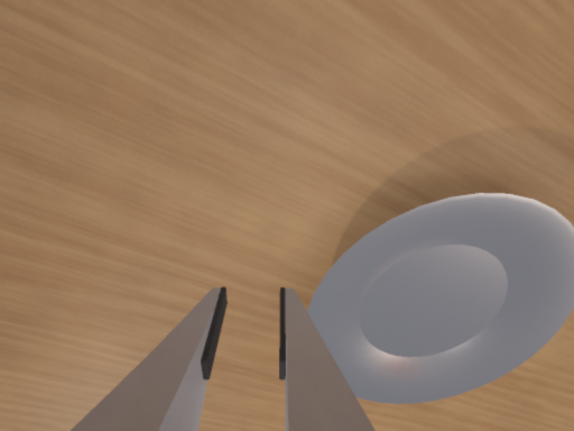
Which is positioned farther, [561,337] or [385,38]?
[561,337]

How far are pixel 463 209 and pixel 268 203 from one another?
10.2cm

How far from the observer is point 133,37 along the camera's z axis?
0.403 feet

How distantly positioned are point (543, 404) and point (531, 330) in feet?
0.451

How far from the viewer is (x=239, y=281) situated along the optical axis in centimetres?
18.5

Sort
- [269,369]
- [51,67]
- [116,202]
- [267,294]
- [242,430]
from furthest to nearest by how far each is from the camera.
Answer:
[242,430] → [269,369] → [267,294] → [116,202] → [51,67]

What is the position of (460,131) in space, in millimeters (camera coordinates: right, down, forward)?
(87, -42, 152)

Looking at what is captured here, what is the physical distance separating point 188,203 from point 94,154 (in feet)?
0.159

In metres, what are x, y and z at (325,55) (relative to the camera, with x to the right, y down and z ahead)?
(0.017, -0.070, 0.131)

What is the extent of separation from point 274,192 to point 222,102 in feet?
0.165

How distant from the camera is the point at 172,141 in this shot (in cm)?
14.3

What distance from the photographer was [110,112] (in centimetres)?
13.5

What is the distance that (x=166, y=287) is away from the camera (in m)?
0.183

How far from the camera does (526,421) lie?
0.293m

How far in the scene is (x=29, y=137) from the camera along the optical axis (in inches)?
5.41

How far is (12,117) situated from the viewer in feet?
0.437

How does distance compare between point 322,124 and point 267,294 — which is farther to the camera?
point 267,294
